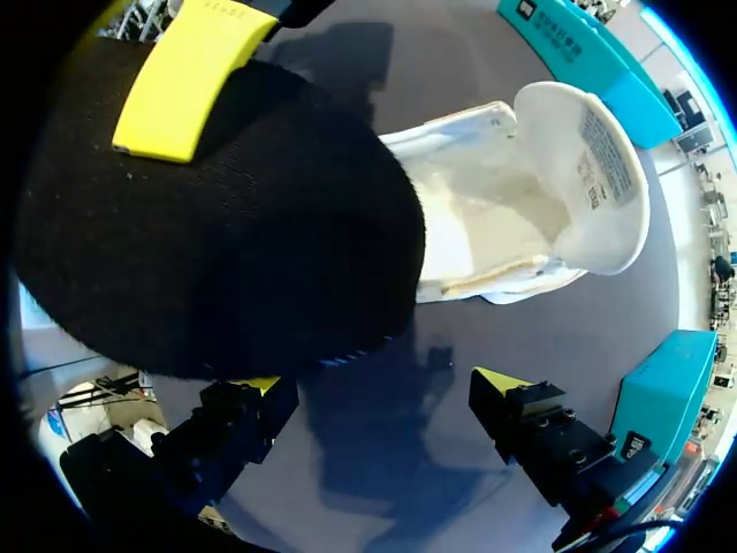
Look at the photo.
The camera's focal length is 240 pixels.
the spot at pixel (492, 128) depth from viewpoint: 9.6 cm
the spot at pixel (441, 206) distance from viewpoint: 17.5 cm
the spot at pixel (574, 335) camera distance: 20.2 cm
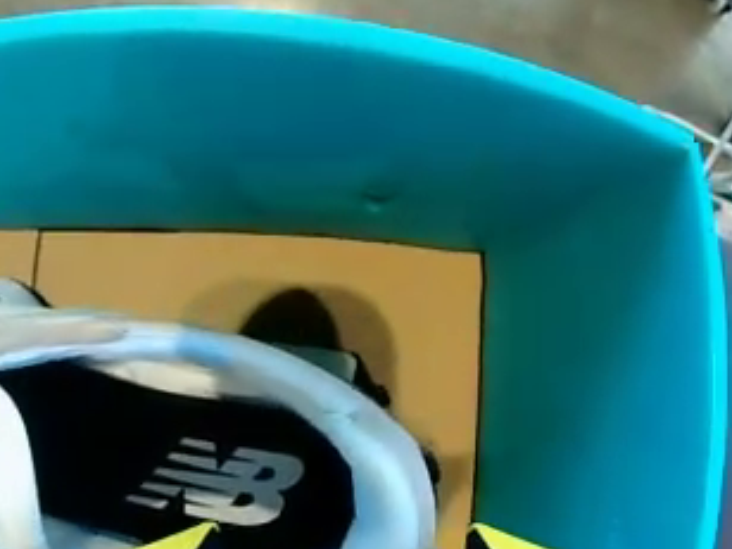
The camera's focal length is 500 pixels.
the spot at pixel (409, 134) depth from viewpoint: 13.1 cm
the shoe at (98, 452) distance from viewpoint: 14.9 cm
the spot at pixel (462, 79) camera distance: 10.4 cm
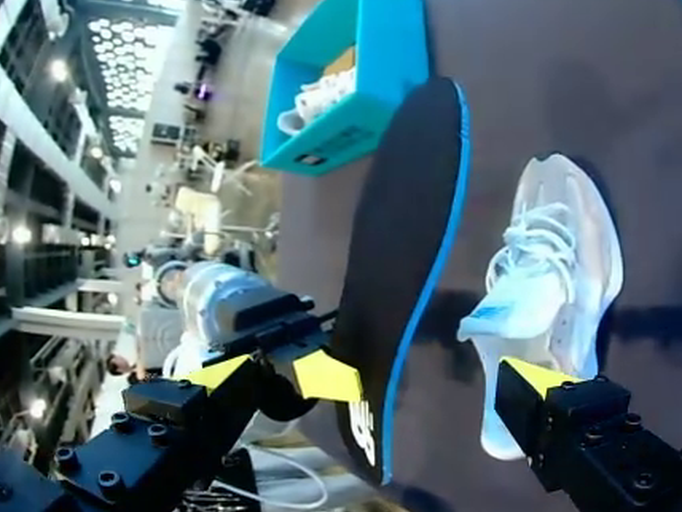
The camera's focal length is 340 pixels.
the spot at pixel (577, 342) depth from viewpoint: 20.8 cm
the white shoe at (548, 254) distance from viewpoint: 22.4 cm
the spot at pixel (513, 123) camera distance: 34.4 cm
